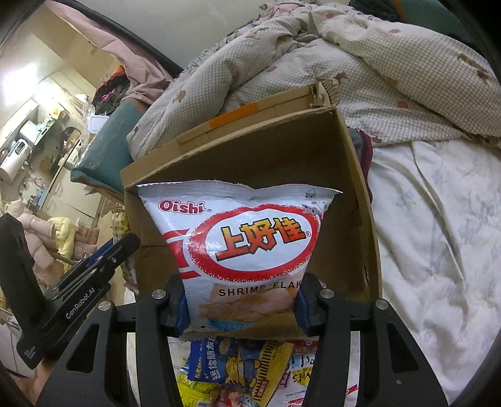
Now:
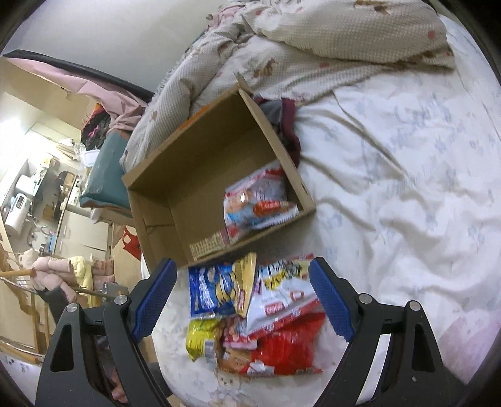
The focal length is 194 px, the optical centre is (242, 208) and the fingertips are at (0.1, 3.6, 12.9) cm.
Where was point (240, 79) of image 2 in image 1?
[330, 89]
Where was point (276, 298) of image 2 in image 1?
[302, 394]
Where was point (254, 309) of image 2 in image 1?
[275, 402]
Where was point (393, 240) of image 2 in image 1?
[427, 342]
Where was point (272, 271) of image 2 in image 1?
[305, 364]
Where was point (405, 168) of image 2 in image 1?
[464, 272]
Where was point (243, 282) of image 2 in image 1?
[269, 372]
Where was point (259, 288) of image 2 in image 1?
[286, 381]
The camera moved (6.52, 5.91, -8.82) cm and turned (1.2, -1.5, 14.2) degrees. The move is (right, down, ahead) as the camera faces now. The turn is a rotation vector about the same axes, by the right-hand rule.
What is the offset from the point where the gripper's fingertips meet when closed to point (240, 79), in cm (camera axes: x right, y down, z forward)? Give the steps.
Match in image 1: (330, 89)
Lens distortion: too large to triangulate
Depth ≈ 24.8 cm
Right of the camera ≈ -0.3 cm
Down from the camera ≈ -19.7 cm
From the fingertips = (right, down, depth) − fingertips = (-0.3, -19.7, 24.8) − (0.1, 3.6, 12.9) = (-0.4, -23.3, 11.9) cm
Would closing now pinch that exact spot? no
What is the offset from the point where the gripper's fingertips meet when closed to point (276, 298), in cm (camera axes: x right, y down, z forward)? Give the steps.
Match in image 1: (302, 394)
Lens distortion: too large to triangulate
Depth ≈ 19.3 cm
Right of the camera ≈ 3.7 cm
Down from the camera ≈ 9.9 cm
From the fingertips = (right, down, depth) − fingertips = (3.7, 9.9, 19.3) − (0.1, 3.6, 12.9) = (3.6, 6.3, 6.4) cm
Would closing now pinch that exact spot? no
